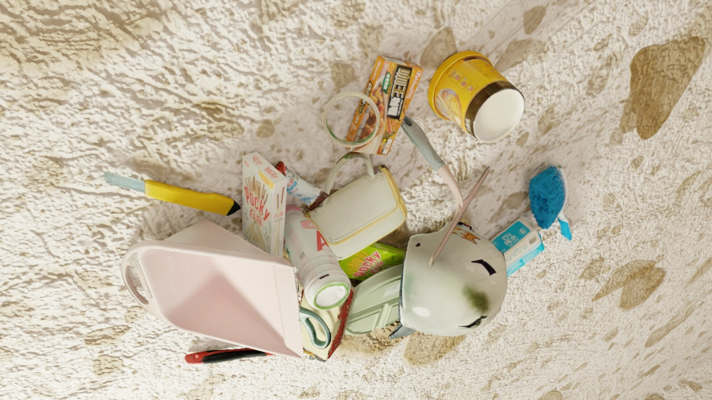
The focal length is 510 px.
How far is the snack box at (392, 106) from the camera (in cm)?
79.3
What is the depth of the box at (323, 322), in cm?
98.1
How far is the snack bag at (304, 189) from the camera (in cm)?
80.6
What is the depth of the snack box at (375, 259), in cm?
100.4
